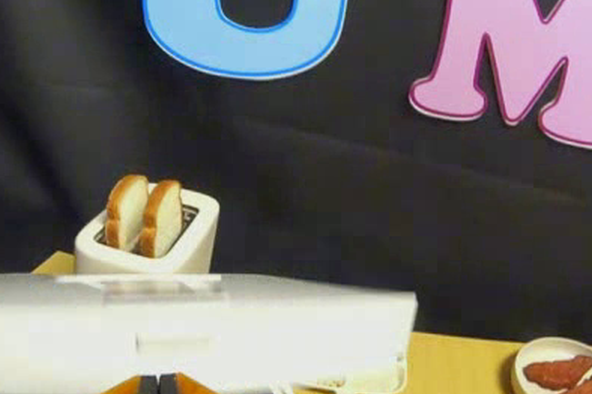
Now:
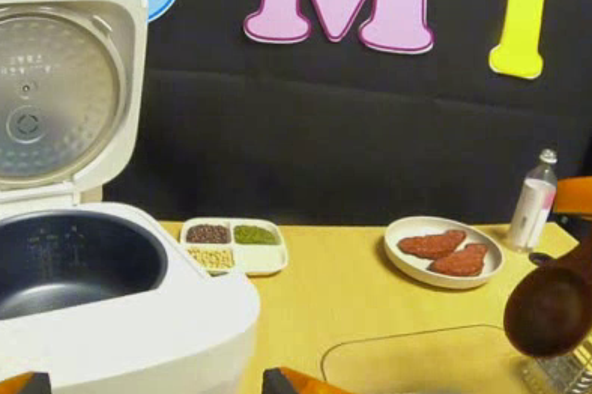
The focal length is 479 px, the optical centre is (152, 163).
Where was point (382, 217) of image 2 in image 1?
[514, 331]
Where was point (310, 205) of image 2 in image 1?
[440, 307]
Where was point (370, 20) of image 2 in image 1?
[554, 103]
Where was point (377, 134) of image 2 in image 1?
[531, 236]
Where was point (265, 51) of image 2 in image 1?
[428, 127]
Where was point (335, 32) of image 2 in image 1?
[513, 113]
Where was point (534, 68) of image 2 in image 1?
out of view
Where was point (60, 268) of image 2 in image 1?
hidden
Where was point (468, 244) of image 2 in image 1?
out of view
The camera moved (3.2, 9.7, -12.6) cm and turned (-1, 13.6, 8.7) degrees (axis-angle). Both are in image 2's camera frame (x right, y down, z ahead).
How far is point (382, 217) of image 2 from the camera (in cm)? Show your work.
In image 1: (514, 331)
Lens distortion: too large to triangulate
Depth by eye ≈ 86.1 cm
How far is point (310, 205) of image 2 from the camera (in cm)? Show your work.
In image 1: (440, 307)
Lens distortion: too large to triangulate
Depth by eye ≈ 86.1 cm
